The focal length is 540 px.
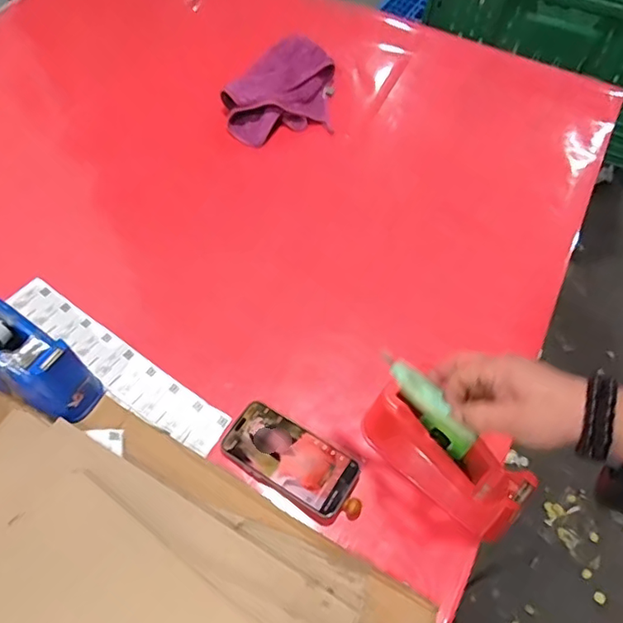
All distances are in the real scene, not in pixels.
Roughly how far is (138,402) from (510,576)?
3.515 ft

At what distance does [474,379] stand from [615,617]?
1.208 m

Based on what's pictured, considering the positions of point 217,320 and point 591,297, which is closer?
point 217,320

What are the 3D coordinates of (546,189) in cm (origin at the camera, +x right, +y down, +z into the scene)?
(39.8, -20.7, 91.9)

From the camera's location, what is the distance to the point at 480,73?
41.66 inches

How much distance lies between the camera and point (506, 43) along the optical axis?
1.345 metres

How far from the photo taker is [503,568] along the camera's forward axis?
1.321m

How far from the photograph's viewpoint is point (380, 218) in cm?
92.3

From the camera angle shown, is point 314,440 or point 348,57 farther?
point 348,57

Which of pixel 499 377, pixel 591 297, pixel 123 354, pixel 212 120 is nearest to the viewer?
pixel 499 377

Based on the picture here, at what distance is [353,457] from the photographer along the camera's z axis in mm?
674

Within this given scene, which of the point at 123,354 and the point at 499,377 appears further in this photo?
the point at 123,354

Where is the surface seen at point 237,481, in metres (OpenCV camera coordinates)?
(-0.087, 0.199, 0.635)

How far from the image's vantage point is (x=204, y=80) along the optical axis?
1138 mm

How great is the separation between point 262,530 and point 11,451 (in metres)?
0.299

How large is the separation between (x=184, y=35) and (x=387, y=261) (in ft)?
2.359

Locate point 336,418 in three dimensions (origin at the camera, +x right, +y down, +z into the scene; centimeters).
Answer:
(3.3, 13.9, 70.6)

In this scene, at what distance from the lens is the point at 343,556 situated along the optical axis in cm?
59.3

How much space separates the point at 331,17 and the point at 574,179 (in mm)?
633

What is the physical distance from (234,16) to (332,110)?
1.259ft

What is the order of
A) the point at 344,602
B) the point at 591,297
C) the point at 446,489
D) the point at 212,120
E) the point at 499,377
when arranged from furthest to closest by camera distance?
1. the point at 591,297
2. the point at 212,120
3. the point at 446,489
4. the point at 344,602
5. the point at 499,377

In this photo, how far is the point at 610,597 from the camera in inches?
51.80

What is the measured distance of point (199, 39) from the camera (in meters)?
1.182
